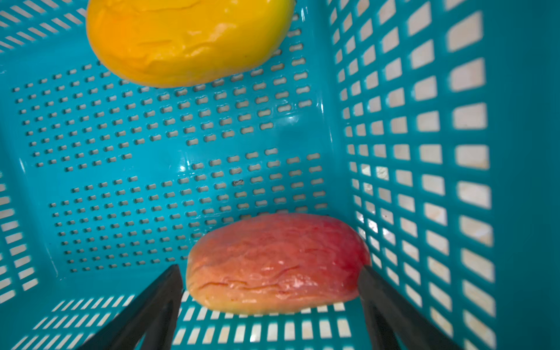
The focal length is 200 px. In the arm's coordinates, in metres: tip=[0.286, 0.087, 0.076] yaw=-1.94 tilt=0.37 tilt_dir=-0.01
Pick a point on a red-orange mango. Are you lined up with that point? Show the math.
Red-orange mango: at (276, 260)
Going straight down, the gripper lands at: (277, 266)
Offset right in the picture ≈ -0.001 m
Offset up in the picture ≈ 0.002 m
Picture right, in the arm's axes = (cos(yaw), sin(yaw)) = (cos(-1.94), sin(-1.94)) = (-0.361, -0.933)
Picture up, in the arm's axes = (-sin(yaw), cos(yaw)) = (0.933, -0.361)
Move = offset right · picture right + offset up · picture up = -0.001 · (-0.361, -0.933) + 0.002 · (0.933, -0.361) = (0.002, 0.000) m
New position = tip + move = (0.286, 0.087) + (0.002, 0.000) = (0.288, 0.087) m
Distance to move = √(0.002² + 0.000²) = 0.002 m
Lined up (within 0.02 m)? 0.002 < 0.02, so yes
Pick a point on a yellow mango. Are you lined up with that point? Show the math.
Yellow mango: at (187, 39)
Going straight down, the gripper lands at: (277, 266)
Offset right in the picture ≈ -0.044 m
Offset up in the picture ≈ 0.108 m
Picture right, in the arm's axes = (cos(yaw), sin(yaw)) = (cos(-1.94), sin(-1.94)) = (-0.361, -0.933)
Picture up, in the arm's axes = (-sin(yaw), cos(yaw)) = (0.933, -0.361)
Move = offset right · picture right + offset up · picture up = -0.044 · (-0.361, -0.933) + 0.108 · (0.933, -0.361) = (0.117, 0.002) m
New position = tip + move = (0.286, 0.087) + (0.117, 0.002) = (0.403, 0.089) m
Distance to move = √(0.117² + 0.002²) = 0.117 m
Lined up (within 0.02 m)? 0.117 ≥ 0.02, so no
